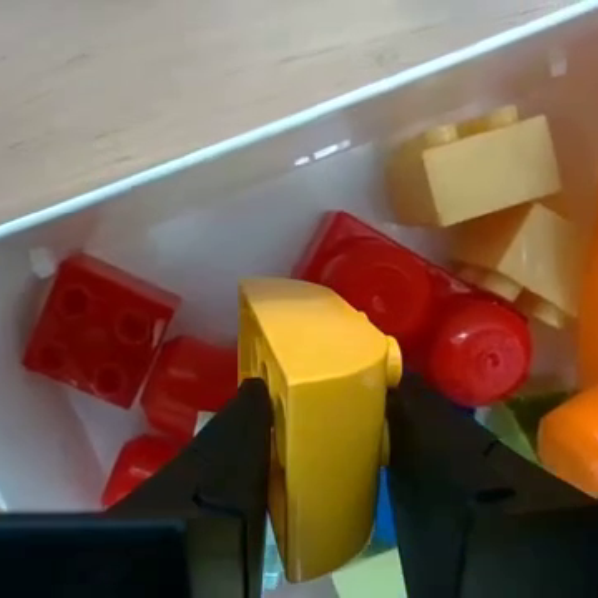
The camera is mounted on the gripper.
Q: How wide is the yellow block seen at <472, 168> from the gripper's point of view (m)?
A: I'd put it at 0.02 meters.
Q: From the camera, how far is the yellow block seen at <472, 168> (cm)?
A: Depth: 13 centimeters.
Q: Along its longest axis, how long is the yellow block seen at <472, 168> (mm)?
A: Probably 44 millimeters.
